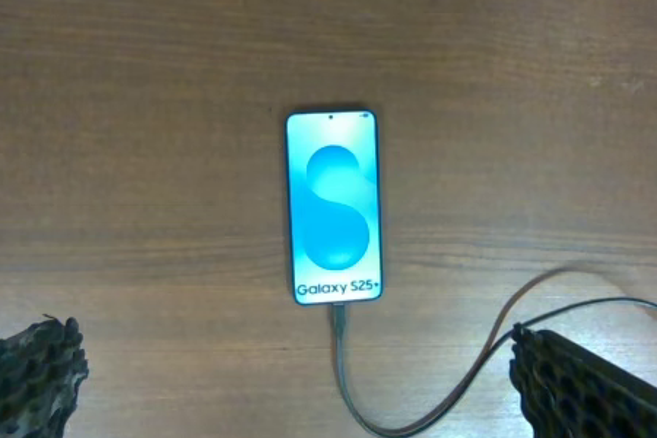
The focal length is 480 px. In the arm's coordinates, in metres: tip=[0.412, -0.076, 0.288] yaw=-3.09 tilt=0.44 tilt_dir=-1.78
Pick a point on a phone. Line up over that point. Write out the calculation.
Phone: pixel (333, 194)
Spot straight below the gripper: (263, 211)
Gap right in the picture ≈ 0.057 m
Gap up in the picture ≈ 0.014 m
Picture right, in the arm's axes = (cos(yaw), sin(yaw)) = (cos(-3.09), sin(-3.09)) = (-0.999, -0.052)
Picture up, in the arm's axes = (-sin(yaw), cos(yaw)) = (0.052, -0.999)
Move = gap right × picture right + gap up × picture up = 0.057 × (-0.999, -0.052) + 0.014 × (0.052, -0.999) = (-0.056, -0.017) m
New position = tip + move = (0.412, -0.076) + (-0.056, -0.017) = (0.356, -0.093) m
Length of the move = √((-0.056)² + (-0.017)²) = 0.059 m
Lined up before the move (within 0.02 m)? 0.059 ≥ 0.02, so no
